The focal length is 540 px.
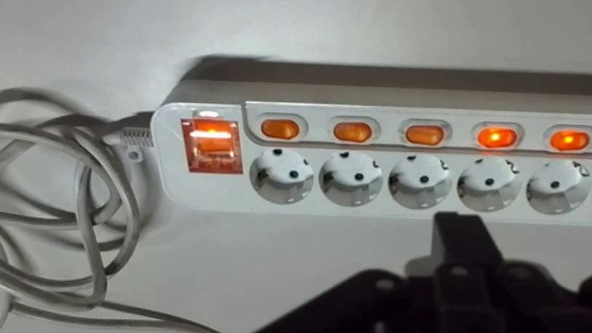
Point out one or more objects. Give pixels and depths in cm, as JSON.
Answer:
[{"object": "long white plastic adaptor", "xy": [461, 132], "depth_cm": 30.3}]

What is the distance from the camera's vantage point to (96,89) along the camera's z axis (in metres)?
0.360

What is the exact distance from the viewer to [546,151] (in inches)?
11.88

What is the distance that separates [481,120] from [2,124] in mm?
294

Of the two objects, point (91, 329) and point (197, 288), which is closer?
point (197, 288)

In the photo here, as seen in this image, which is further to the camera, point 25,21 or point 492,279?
point 25,21

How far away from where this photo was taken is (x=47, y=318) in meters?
0.444

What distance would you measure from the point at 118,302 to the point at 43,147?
0.143 m

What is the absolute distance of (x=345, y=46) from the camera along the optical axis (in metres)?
0.323

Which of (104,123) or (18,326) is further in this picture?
(18,326)

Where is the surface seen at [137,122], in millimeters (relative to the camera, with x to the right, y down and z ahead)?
(-101, -28, 365)

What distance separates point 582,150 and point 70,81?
31.6 centimetres

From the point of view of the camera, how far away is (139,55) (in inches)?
13.59

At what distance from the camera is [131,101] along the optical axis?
36.1cm

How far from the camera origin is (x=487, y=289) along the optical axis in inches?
4.60

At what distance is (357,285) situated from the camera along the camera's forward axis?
11.8cm

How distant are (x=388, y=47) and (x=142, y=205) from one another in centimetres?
20.8

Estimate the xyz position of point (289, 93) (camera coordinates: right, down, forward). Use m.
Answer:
(-0.003, -0.043, 0.320)
